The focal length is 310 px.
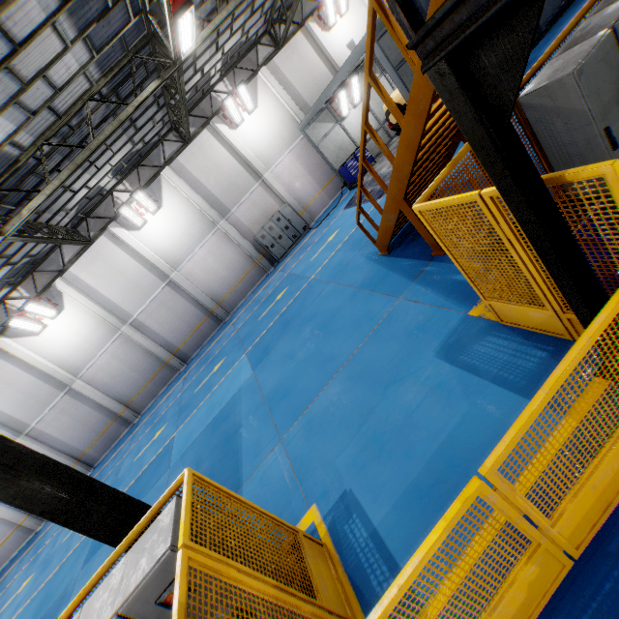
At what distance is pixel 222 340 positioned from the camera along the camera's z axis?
644 inches

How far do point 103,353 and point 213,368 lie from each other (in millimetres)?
8000

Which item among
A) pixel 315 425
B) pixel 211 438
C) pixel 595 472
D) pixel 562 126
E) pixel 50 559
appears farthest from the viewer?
pixel 50 559

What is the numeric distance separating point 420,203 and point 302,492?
4.74 metres

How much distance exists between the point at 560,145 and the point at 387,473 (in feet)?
15.7

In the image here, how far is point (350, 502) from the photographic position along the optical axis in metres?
4.34

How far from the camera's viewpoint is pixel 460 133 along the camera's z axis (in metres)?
6.69

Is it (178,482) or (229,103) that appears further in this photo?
(229,103)

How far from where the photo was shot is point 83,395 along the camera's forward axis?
56.9 feet

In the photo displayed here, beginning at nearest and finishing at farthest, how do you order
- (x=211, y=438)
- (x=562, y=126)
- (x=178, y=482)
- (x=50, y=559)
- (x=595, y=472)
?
(x=595, y=472)
(x=178, y=482)
(x=562, y=126)
(x=211, y=438)
(x=50, y=559)

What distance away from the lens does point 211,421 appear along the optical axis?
396 inches

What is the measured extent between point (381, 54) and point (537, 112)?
853 cm

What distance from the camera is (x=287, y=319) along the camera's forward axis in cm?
1127

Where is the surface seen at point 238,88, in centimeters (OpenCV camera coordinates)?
(-376, -1168, 1636)

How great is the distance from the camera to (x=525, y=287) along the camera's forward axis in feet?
11.5

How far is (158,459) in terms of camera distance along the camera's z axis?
37.0 ft

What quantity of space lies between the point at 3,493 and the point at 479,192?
20.2 ft

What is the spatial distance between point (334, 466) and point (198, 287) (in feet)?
51.3

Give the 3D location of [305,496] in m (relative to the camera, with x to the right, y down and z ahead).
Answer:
(-0.07, 3.03, 5.01)

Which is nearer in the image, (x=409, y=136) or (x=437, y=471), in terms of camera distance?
(x=437, y=471)

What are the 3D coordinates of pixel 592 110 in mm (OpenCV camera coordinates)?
(3105, -2181, 3396)

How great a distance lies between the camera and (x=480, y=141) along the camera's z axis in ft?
6.86

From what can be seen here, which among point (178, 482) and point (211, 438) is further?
point (211, 438)
